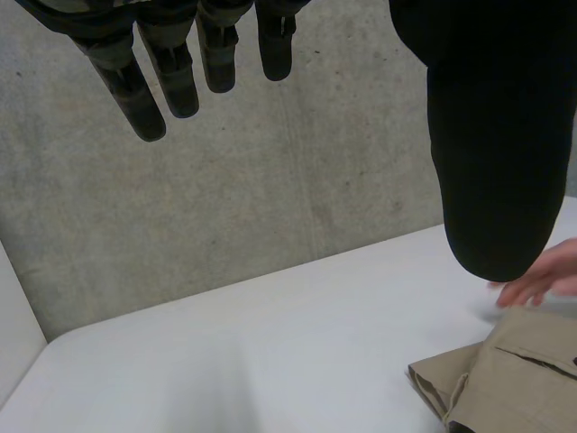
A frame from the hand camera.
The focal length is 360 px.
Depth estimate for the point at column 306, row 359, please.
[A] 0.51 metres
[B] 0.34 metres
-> [A] 0.51 metres
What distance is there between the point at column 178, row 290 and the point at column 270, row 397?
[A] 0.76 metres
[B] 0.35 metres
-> [B] 0.35 metres
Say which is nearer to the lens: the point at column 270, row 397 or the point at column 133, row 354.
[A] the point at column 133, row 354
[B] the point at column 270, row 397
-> [B] the point at column 270, row 397
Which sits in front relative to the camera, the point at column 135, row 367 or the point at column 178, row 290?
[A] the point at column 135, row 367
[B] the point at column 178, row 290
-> [A] the point at column 135, row 367
